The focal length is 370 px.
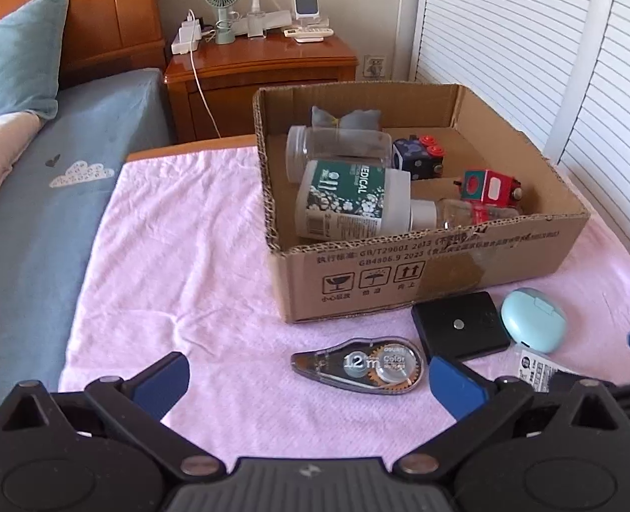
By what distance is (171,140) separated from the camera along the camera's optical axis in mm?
891

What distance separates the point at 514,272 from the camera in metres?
0.268

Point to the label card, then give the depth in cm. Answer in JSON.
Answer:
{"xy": [536, 372], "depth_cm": 22.3}

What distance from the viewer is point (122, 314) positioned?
10.39 inches

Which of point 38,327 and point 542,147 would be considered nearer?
point 38,327

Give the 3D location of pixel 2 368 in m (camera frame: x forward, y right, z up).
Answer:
(0.297, -0.357, -0.125)

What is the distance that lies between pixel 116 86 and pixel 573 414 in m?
1.024

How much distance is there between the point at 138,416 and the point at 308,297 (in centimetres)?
17.0

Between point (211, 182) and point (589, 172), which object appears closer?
point (211, 182)

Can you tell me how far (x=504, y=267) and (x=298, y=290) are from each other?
160mm

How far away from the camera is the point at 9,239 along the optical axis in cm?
43.1

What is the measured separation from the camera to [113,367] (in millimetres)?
234

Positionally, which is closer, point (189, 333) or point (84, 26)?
point (189, 333)

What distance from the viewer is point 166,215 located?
340 millimetres

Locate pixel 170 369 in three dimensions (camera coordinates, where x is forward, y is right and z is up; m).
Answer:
(0.115, -0.049, -0.038)

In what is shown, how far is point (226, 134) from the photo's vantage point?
0.921 metres

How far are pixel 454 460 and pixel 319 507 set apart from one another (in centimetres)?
2.8

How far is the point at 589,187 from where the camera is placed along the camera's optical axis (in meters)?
0.540
